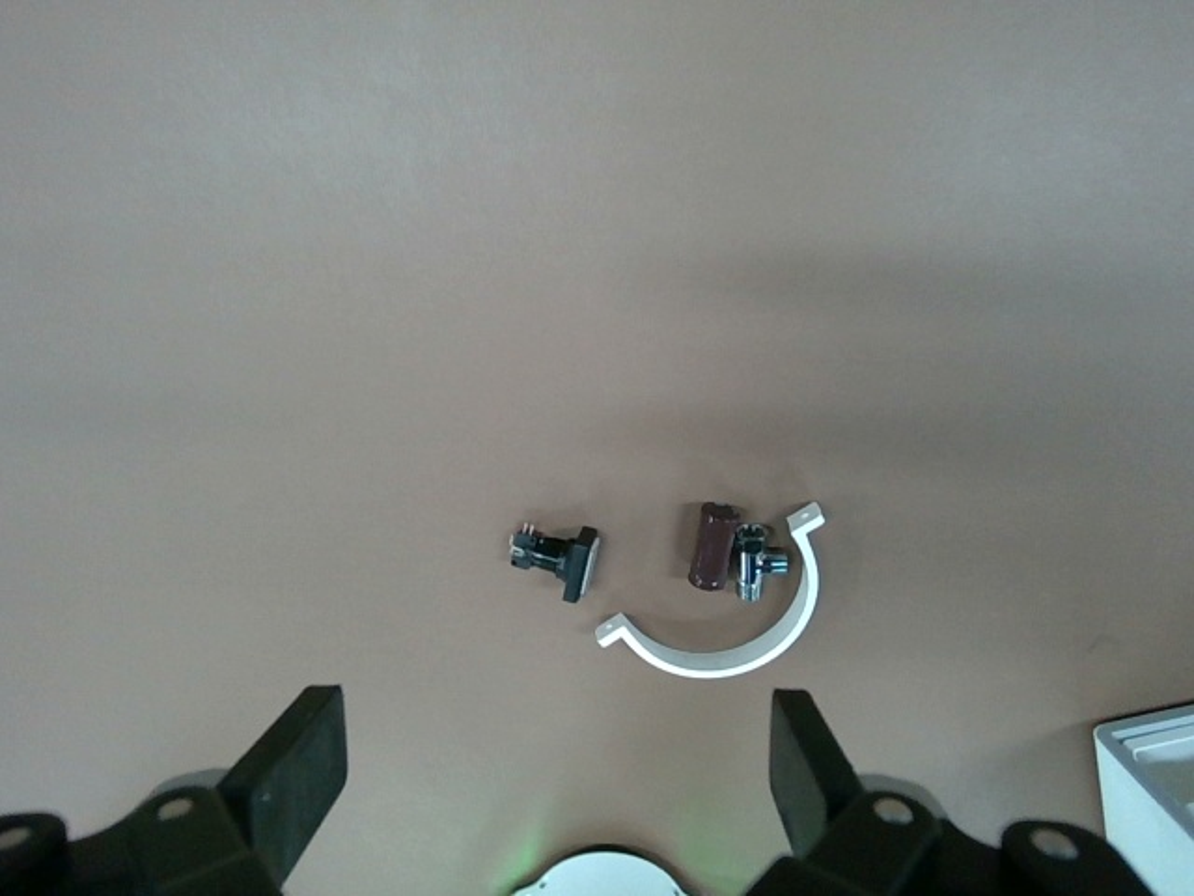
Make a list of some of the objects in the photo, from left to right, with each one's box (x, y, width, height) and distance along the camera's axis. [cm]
white curved plastic part: [595, 502, 230, 177]; 57.5 cm
dark brown cylinder: [688, 502, 53, 90]; 53.1 cm
white plastic box: [1095, 704, 99, 192]; 58.5 cm

